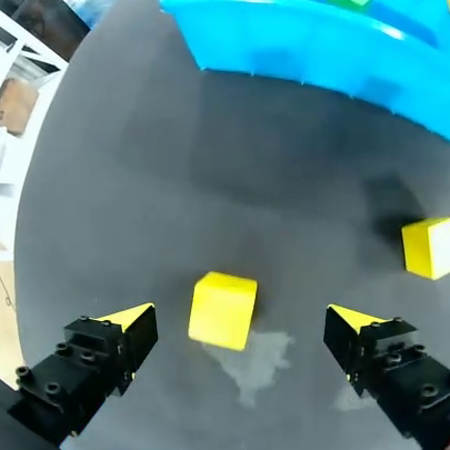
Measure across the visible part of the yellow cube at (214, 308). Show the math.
Physical size ≈ 3.1 cm
Edges: (191, 303), (252, 317)
Size in the image = √((252 - 191)² + (317 - 303)²) = 63 px
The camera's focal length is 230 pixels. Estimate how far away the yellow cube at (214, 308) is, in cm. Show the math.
Distance = focal length × physical size / size in the image = 230 × 3.1 / 63 = 11.3 cm
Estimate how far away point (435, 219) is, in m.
0.116
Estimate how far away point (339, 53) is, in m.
0.094
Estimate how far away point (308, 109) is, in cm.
13.9
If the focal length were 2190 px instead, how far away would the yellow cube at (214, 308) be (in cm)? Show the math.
Distance = focal length × physical size / size in the image = 2190 × 3.1 / 63 = 107.8 cm
